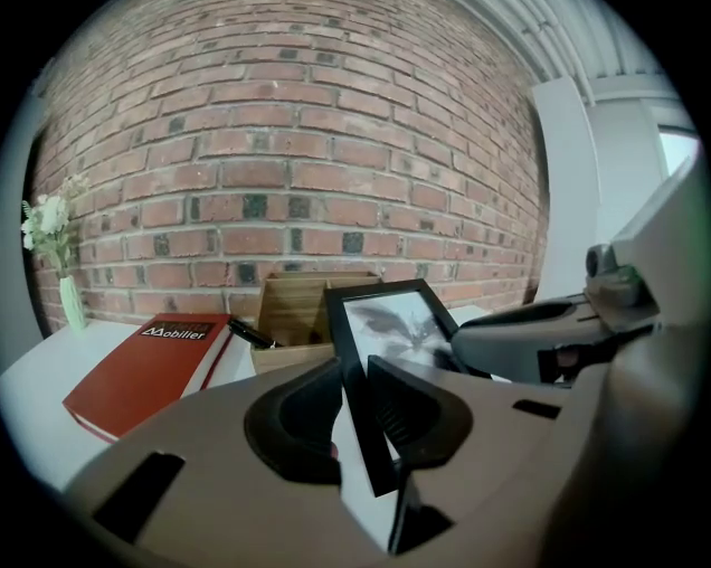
i need the depth for the point at column 422, row 181
(Unit: inches) A rough figure will do. Just the number.
Answer:
13
Please identify which of the black pen seen at column 250, row 333 and the point at column 326, row 242 is nearest the camera.
Answer:
black pen seen at column 250, row 333
depth from camera for the point at column 398, row 296
(Unit: inches) A rough figure will do. Just the number.
Answer:
6
Could you check which is nearer to the camera, the point at column 428, row 157 or the point at column 323, row 280?
Answer:
point at column 323, row 280
Length of the straight line joining the point at column 322, row 151 and the black pen seen at column 250, row 333 (inches)? A rough figure will do. Just the number.
Answer:
12
